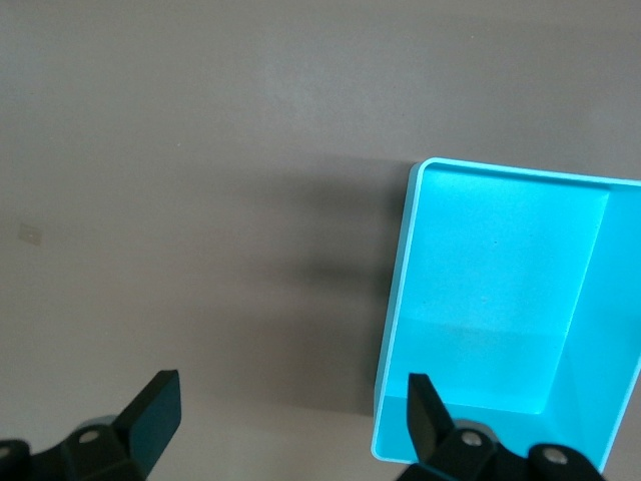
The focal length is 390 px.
Where's the blue box located at 515,306 relative to the claw, left or right?

right

How much reach is still needed along the approach axis to get level with the blue box located at 515,306?

28.6 centimeters

